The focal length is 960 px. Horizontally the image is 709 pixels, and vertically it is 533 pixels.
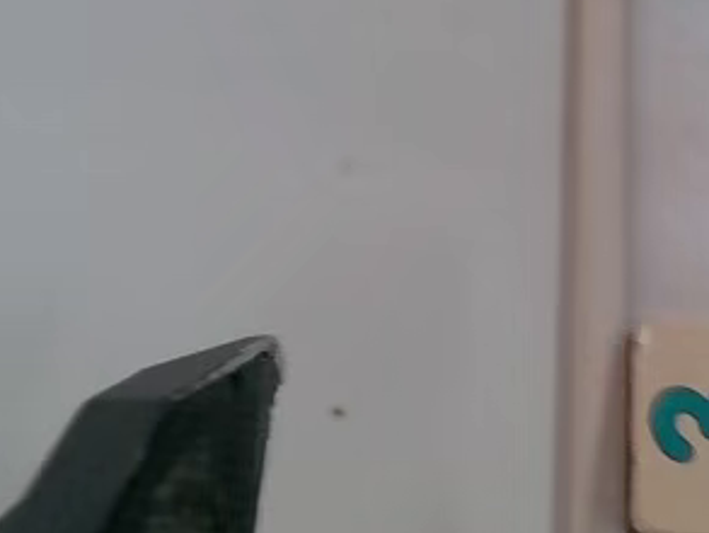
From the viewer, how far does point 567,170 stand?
16.9 cm

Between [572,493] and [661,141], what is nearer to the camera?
[572,493]

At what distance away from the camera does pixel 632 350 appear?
156mm

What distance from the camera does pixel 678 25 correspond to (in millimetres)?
179

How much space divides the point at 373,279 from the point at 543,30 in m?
0.06

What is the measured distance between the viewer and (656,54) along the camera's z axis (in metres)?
0.18

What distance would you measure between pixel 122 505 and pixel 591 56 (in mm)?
136

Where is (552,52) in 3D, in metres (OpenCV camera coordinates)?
(0.037, -0.040, 0.177)

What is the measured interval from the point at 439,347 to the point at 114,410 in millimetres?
88

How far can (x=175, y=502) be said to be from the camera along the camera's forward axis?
74 mm

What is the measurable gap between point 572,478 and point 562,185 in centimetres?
5.2

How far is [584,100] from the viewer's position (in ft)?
0.57

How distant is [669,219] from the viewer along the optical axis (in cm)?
16.5

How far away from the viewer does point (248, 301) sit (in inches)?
6.35

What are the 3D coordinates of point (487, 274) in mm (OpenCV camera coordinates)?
(23, 1, 163)

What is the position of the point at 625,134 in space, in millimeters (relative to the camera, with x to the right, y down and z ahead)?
(49, -24, 170)

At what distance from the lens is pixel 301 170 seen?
0.555 feet
